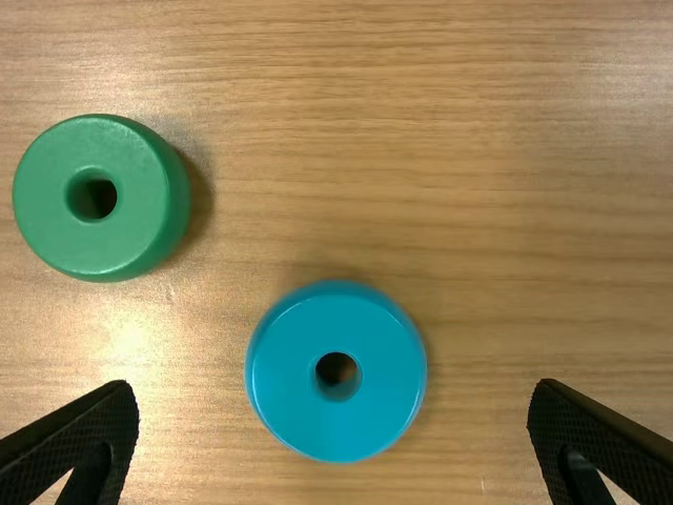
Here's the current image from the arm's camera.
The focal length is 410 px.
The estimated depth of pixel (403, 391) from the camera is 5.3 inches.
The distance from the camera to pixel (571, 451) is 3.1 inches.
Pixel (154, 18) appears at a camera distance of 6.1 inches.
